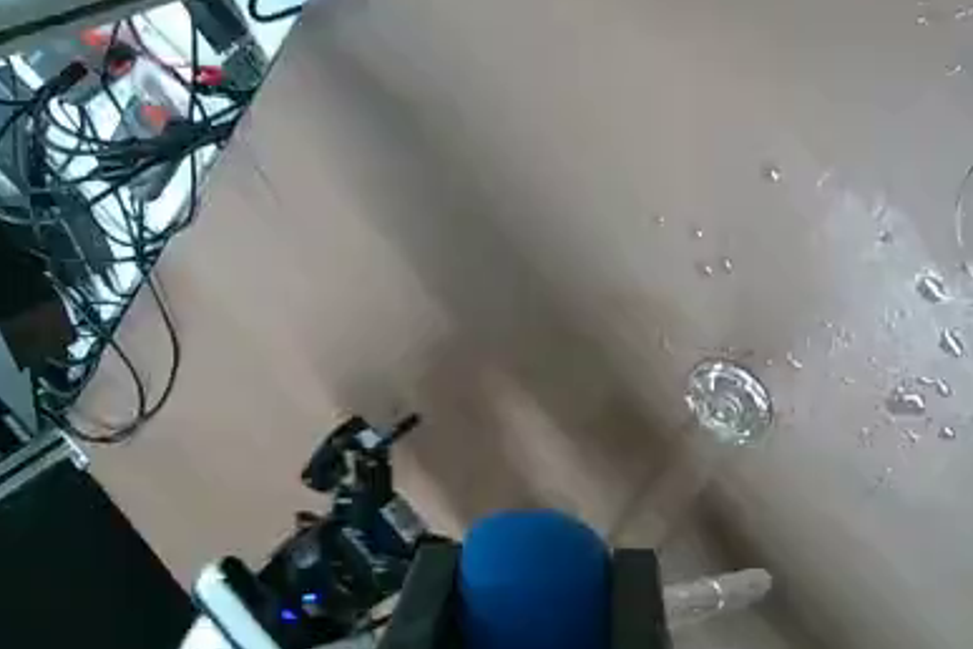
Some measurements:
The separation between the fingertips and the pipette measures 0.026 m.
